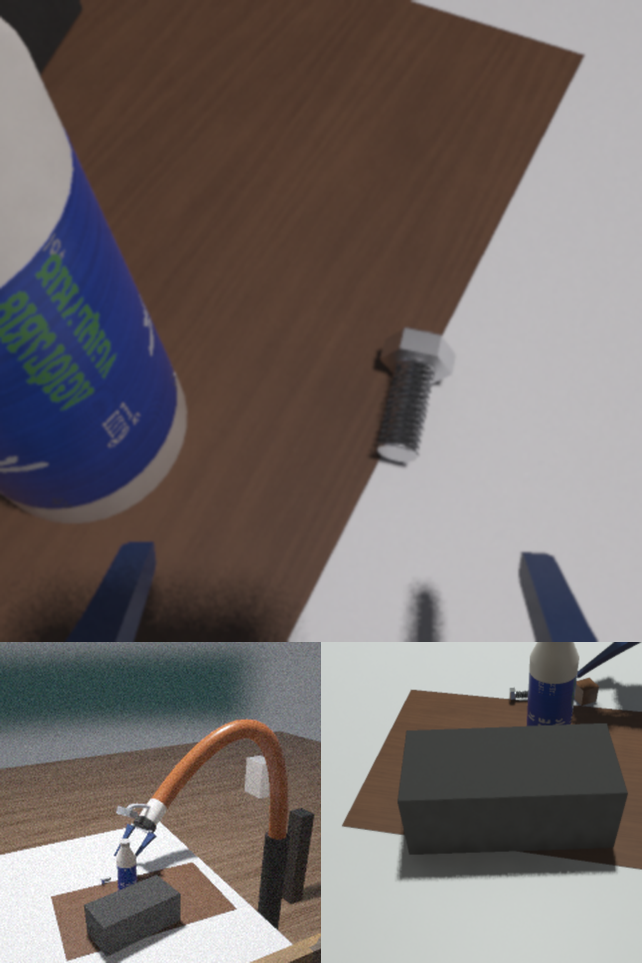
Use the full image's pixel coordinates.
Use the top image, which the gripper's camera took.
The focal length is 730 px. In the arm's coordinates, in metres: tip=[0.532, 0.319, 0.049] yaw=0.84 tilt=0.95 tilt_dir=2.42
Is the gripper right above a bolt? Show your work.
Bolt: pixel (411, 388)
Where the gripper would land if lowered vertically: (338, 610)
Error right in the picture: about 0.020 m
Error up in the picture: about 0.057 m
Picture right, in the arm's axes = (cos(yaw), sin(yaw)) = (cos(0.84), sin(0.84)) = (0.667, 0.745)
Picture up, in the arm's axes = (-sin(yaw), cos(yaw)) = (-0.745, 0.667)
Move = error right * picture right + error up * picture up = 0.020 * (0.667, 0.745) + 0.057 * (-0.745, 0.667) = (-0.029, 0.053) m
New position = tip + move = (0.532, 0.319) + (-0.029, 0.053) = (0.503, 0.372) m
Length of the move = sqrt((-0.029)^2 + 0.053^2) = 0.060 m
Lined up (within 0.02 m)? 0.060 >= 0.02, so no
